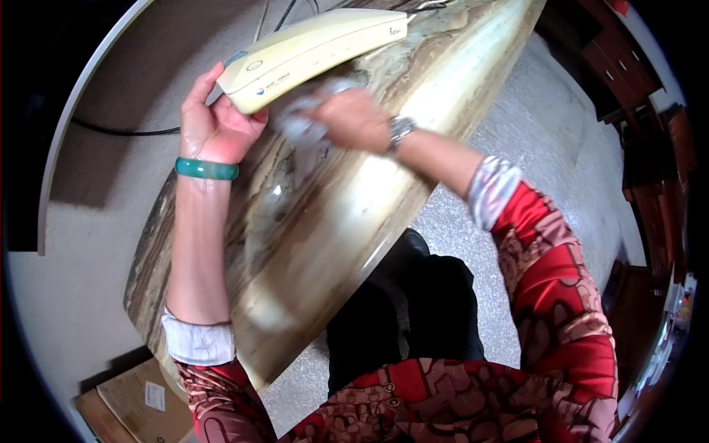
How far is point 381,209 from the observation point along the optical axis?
306 mm

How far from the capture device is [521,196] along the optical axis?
0.18m

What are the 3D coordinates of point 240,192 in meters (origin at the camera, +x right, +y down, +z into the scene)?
(-0.174, -0.043, 0.312)

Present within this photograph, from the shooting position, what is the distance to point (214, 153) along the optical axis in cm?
15.9

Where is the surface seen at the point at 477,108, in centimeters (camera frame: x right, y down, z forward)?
(20.6, -19.1, 31.0)

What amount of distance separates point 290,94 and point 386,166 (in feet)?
0.57

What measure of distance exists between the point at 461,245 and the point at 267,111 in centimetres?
72.0

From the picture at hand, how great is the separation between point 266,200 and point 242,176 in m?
0.06

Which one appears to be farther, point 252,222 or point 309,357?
point 309,357

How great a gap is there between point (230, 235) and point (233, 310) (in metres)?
0.12

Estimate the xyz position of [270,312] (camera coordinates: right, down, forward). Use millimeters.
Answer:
(-124, 134, 298)

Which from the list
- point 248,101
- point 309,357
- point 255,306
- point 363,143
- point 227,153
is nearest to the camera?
point 248,101

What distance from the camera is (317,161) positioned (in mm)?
309

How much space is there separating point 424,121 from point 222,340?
0.39 meters

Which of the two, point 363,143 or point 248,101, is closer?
point 248,101

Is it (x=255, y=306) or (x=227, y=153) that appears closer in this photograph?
(x=227, y=153)

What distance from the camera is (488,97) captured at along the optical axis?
310 millimetres

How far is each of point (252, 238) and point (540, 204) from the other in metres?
0.36

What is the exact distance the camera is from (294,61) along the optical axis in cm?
13.5

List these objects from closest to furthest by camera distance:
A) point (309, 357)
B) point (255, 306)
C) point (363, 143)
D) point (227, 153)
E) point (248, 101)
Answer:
1. point (248, 101)
2. point (227, 153)
3. point (363, 143)
4. point (255, 306)
5. point (309, 357)

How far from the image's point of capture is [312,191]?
311mm

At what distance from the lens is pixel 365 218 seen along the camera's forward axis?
1.006ft

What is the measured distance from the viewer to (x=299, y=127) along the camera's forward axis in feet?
0.97
